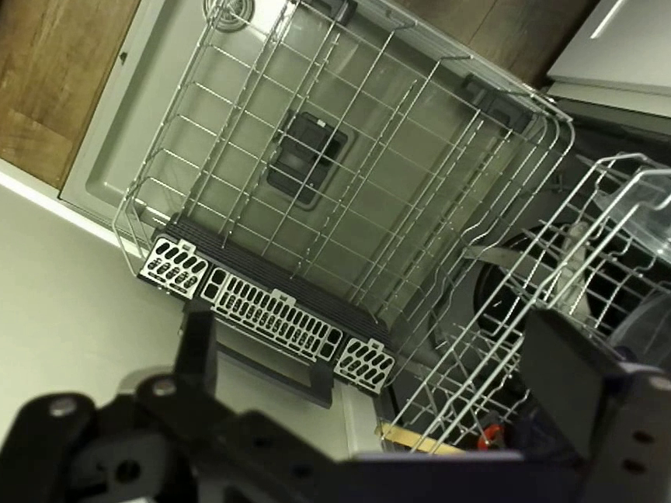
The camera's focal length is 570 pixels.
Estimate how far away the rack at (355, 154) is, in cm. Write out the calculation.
Actual size ≈ 60.8 cm
Edges: (175, 91), (465, 248)
Apparent size = √((465 - 175)² + (248 - 91)²) = 330 px
Distance = focal length × actual size / apparent size = 570 × 60.8 / 330 = 105.0 cm
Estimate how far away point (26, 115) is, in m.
1.23
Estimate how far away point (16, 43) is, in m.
1.18
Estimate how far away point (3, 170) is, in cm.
124.4
